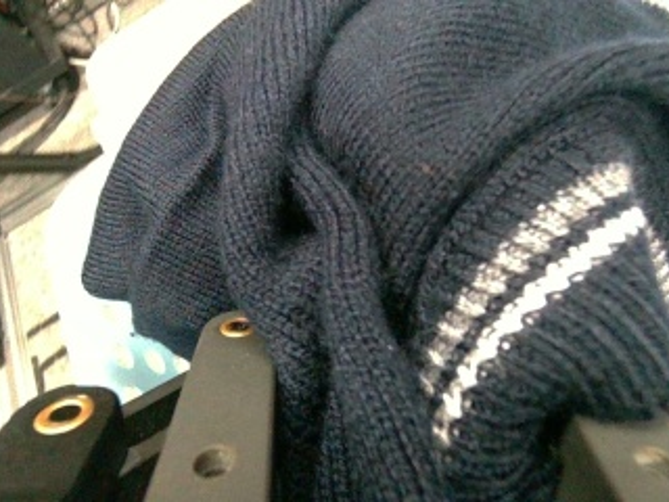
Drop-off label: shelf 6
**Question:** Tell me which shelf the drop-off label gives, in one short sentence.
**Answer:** The label gives shelf 6.

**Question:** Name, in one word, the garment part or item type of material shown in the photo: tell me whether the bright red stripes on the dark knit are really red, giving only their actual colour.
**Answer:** White

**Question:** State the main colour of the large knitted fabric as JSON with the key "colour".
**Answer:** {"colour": "navy blue"}

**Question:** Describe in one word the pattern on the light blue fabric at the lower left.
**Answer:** Dotted

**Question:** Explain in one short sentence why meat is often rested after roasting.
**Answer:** Resting lets the juices settle back through the meat so it stays moist when cut.

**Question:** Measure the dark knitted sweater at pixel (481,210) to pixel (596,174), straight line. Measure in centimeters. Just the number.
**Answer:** 1.6

